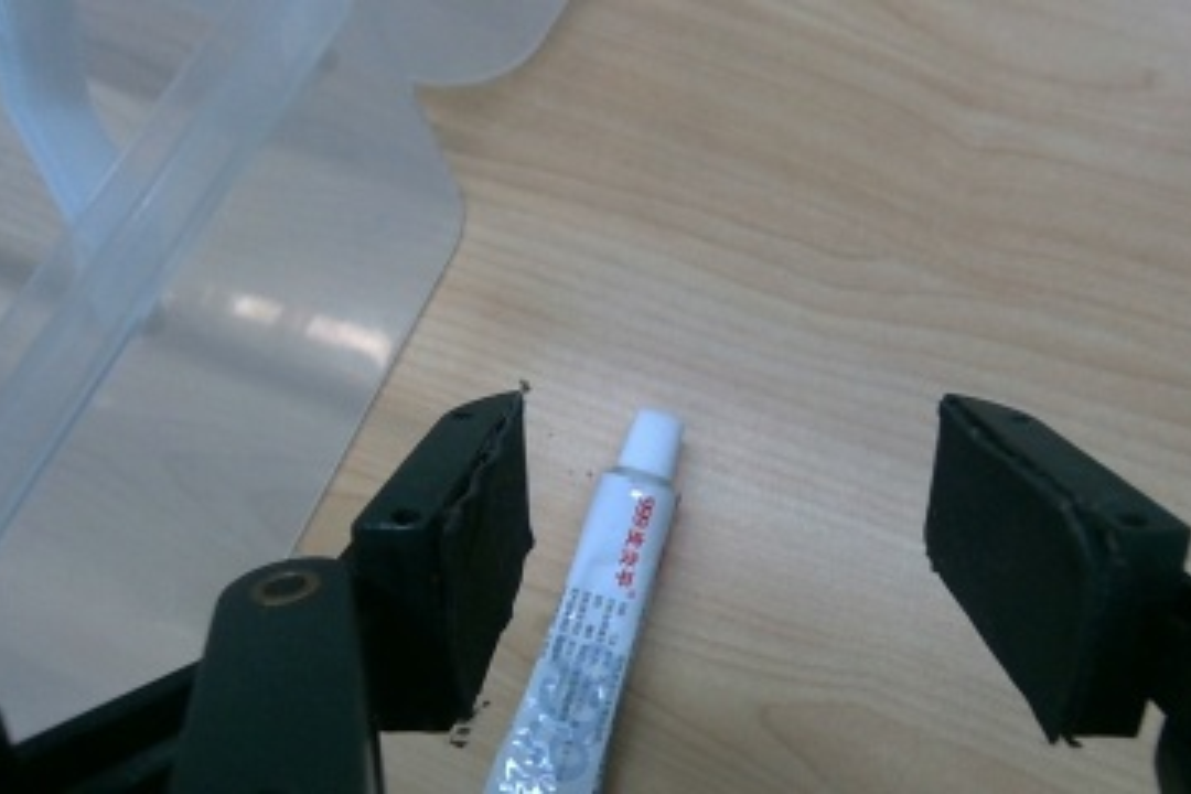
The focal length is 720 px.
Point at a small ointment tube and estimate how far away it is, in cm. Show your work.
Position in the image: (547, 762)
Edges: (563, 597), (640, 626)
Apparent span = √((640 − 563)² + (626 − 597)²) = 82 px
Physical span ≈ 2.0 cm
Distance = focal length × physical span / apparent span = 720 × 2.0 / 82 = 17.6 cm
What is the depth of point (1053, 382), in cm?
20.3
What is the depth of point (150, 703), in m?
0.062
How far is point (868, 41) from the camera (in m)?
0.238
